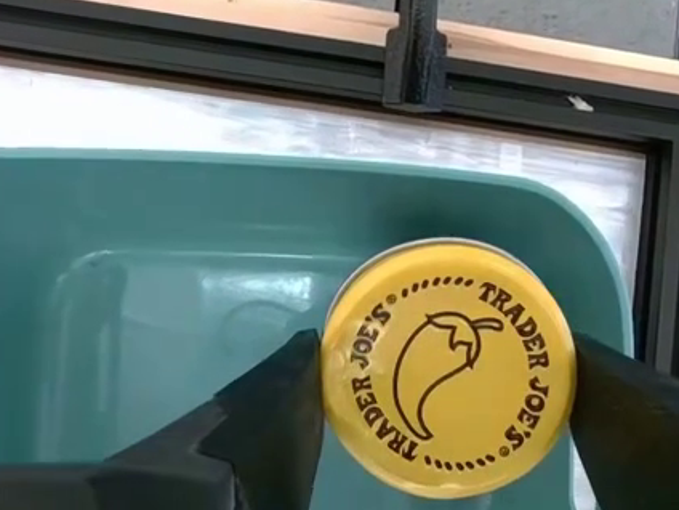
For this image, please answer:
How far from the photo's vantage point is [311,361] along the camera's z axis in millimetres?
92

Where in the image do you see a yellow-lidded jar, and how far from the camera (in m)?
(447,368), 0.096 m

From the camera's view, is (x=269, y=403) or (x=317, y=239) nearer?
(x=269, y=403)

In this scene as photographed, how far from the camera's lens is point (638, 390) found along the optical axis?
0.07 metres

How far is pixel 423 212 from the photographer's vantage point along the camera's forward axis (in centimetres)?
15.8

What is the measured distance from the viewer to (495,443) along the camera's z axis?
9.4 centimetres

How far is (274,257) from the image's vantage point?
0.695 feet

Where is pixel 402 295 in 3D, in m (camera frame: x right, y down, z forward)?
(0.012, 0.008, 0.096)

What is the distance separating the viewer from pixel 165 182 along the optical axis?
0.498ft

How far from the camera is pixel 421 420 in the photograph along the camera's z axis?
97 mm

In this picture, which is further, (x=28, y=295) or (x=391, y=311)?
(x=28, y=295)

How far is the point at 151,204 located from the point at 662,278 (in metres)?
0.19

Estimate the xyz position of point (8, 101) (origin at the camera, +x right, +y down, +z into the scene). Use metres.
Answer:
(-0.131, -0.061, 0.222)

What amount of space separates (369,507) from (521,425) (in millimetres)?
129

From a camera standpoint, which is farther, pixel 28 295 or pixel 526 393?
pixel 28 295

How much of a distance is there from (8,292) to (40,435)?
0.06 metres

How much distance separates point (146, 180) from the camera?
151 mm

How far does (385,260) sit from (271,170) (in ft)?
0.17
